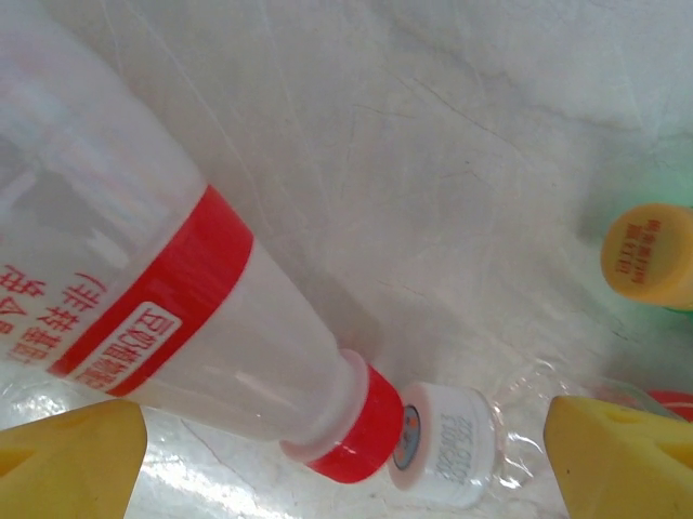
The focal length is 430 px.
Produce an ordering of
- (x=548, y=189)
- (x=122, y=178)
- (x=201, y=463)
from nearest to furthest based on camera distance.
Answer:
(x=122, y=178)
(x=201, y=463)
(x=548, y=189)

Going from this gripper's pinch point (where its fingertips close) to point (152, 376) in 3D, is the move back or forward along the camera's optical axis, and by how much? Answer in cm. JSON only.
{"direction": "back", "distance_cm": 1.8}

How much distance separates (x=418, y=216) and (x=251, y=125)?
0.055m

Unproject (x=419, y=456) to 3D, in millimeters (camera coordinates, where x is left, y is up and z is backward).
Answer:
(-20, -49, -105)

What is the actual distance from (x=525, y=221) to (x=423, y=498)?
91mm

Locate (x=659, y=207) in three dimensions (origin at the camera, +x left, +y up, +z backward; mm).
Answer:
(-92, 16, -121)

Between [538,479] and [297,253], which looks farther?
[538,479]

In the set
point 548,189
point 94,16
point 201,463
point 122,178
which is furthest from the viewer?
point 548,189

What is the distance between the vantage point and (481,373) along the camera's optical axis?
144 millimetres

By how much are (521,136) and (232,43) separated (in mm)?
93

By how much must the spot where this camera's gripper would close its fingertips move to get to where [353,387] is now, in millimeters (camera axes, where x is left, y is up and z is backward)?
(-2, 5, -7)

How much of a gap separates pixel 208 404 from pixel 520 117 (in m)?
0.124

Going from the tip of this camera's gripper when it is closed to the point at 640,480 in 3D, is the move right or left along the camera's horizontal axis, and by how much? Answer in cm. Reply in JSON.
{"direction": "right", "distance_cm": 4.6}

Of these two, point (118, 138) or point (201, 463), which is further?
point (201, 463)

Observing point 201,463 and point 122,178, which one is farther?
point 201,463

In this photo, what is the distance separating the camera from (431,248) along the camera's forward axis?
13.3cm

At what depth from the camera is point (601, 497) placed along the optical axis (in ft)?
0.245

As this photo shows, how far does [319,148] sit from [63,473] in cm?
9.2

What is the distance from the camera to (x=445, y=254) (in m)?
0.135

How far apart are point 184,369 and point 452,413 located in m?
0.068

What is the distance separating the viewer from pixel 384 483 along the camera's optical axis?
139 millimetres

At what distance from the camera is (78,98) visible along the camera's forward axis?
6.2 cm

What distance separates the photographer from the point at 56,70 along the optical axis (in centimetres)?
6.1

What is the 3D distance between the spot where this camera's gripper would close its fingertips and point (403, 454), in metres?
0.028

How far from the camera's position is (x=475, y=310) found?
0.461 feet

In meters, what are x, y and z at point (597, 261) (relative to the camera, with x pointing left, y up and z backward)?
(-0.094, 0.000, -0.153)

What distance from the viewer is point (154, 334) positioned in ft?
0.232
